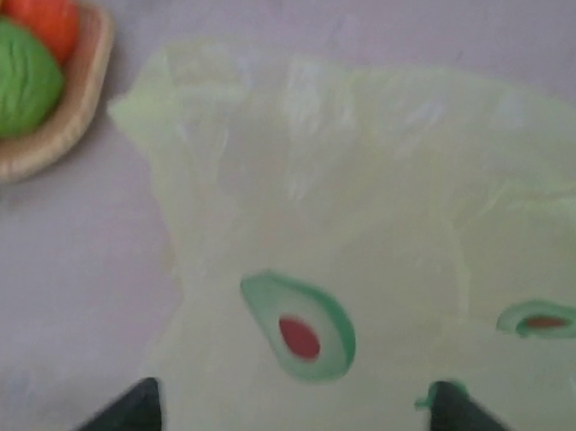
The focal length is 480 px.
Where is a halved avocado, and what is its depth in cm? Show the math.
Location: (541, 319)
Edge pixels: (547, 337), (549, 302)
Span in the image = √((549 − 547)² + (337 − 302)²) = 35 px
Real span ≈ 2.0 cm
Distance = focal length × real span / span in the image = 480 × 2.0 / 35 = 27.4 cm
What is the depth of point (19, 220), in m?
0.321
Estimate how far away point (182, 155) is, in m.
0.338
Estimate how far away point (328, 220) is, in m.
0.300
